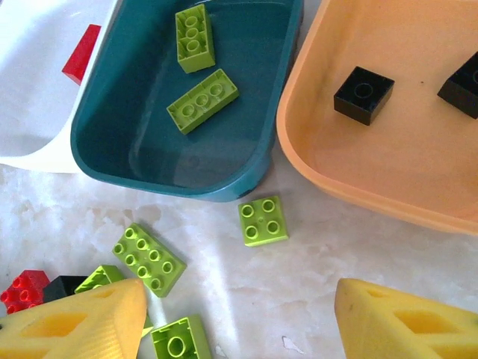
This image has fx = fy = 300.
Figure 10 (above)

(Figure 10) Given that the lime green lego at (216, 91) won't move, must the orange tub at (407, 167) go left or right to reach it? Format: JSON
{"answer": "left"}
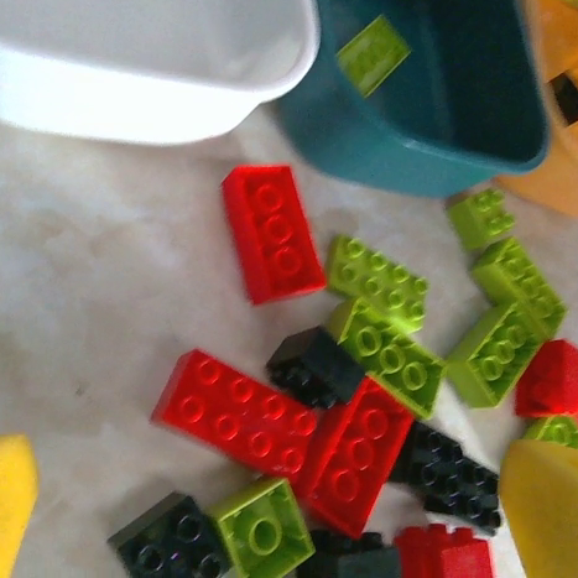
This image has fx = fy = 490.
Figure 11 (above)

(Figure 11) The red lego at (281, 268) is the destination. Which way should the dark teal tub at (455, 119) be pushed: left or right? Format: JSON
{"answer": "left"}
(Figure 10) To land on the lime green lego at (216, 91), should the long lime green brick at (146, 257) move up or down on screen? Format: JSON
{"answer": "up"}
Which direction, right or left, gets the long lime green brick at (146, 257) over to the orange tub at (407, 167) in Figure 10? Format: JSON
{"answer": "right"}
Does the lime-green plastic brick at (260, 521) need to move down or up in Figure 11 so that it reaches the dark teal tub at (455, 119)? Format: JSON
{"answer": "up"}
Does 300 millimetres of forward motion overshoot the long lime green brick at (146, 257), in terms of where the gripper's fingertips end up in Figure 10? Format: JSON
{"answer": true}
